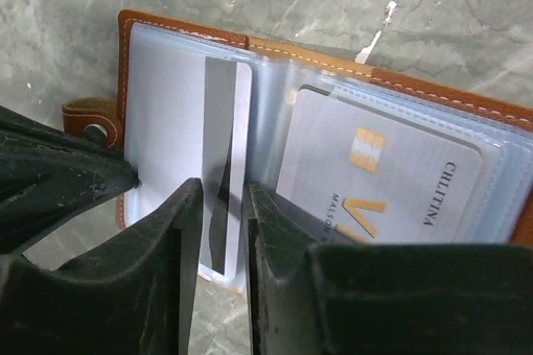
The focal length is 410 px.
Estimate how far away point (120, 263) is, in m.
0.075
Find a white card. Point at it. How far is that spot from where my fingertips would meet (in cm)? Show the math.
Where the fingertips would meet: at (229, 185), depth ≈ 14.9 cm
White card: at (384, 179), depth ≈ 11.4 cm
Forward = object depth − fingertip depth = 11.4 − 14.9 = -3.5 cm
Right of the fingertips ≈ 4.4 cm
Down from the fingertips ≈ -0.6 cm
Straight-line distance = √(forward² + right² + down²) = √((-3.5)² + 4.4² + (-0.6)²) = 5.7 cm
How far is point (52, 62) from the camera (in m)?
0.200
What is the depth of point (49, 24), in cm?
19.5
